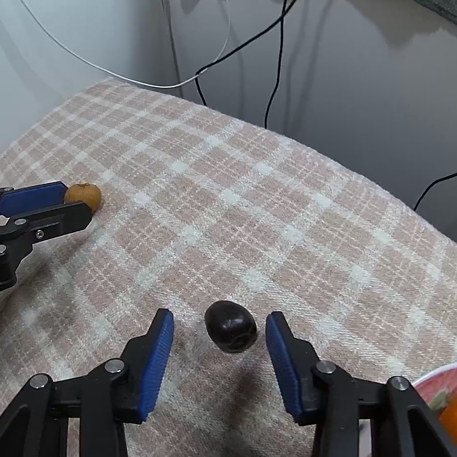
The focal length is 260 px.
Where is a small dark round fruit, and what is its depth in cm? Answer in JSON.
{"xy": [229, 323], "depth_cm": 11.2}
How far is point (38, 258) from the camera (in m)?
0.159
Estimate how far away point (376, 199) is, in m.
0.165
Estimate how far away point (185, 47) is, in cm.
34.7
